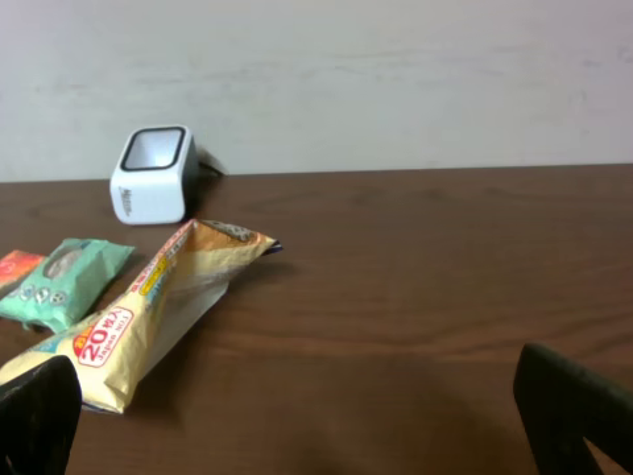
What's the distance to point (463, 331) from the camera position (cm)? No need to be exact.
From the viewpoint of this photo, point (463, 331) is 34 cm away.
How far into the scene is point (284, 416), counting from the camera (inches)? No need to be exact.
The depth of point (284, 416) is 11 in.
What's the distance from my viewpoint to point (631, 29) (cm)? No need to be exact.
The camera is separated from point (631, 29) by 51 cm.
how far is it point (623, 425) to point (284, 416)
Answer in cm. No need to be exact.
As the crow flies, point (623, 425) to point (284, 416) is 24 cm.
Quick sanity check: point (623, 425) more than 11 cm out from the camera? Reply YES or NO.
NO
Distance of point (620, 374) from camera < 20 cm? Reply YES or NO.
NO
